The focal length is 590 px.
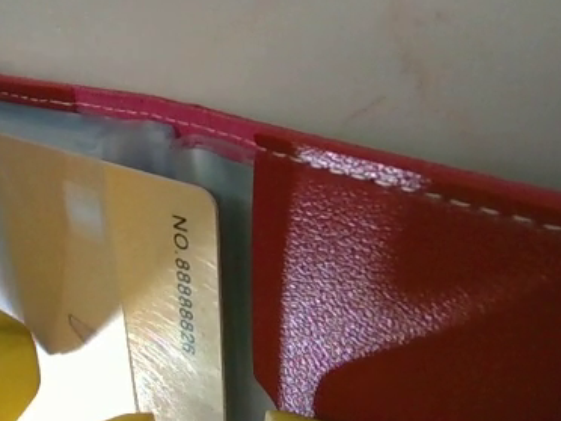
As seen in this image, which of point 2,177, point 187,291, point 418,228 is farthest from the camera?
point 2,177

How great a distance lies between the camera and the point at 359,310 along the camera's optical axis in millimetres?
77

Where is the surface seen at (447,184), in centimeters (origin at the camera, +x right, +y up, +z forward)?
(1.7, 0.3, 6.6)

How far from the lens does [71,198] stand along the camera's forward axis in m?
0.10

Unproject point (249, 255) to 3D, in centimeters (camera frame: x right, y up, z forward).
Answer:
(-0.5, -0.7, 8.8)

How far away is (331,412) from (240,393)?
0.02 m

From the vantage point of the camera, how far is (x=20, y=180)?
0.11 metres

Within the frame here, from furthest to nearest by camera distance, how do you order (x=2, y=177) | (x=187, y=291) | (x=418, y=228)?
1. (x=2, y=177)
2. (x=187, y=291)
3. (x=418, y=228)

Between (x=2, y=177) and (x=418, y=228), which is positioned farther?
(x=2, y=177)

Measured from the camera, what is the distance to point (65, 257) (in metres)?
0.11

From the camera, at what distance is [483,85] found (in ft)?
0.22

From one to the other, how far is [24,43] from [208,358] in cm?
6.8

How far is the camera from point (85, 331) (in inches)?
4.46

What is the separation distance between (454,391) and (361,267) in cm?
1.8

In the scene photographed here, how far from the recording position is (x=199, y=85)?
0.09 m

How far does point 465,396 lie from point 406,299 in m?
0.01

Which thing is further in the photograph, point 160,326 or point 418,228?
point 160,326

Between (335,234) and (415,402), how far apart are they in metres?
0.02

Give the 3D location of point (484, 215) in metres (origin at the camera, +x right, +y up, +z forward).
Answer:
(0.021, -0.001, 0.065)

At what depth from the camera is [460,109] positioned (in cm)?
6.9

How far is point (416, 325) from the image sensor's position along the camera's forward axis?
7.3 centimetres

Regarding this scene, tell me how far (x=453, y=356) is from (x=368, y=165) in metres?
0.03

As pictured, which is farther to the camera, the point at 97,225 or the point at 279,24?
the point at 97,225
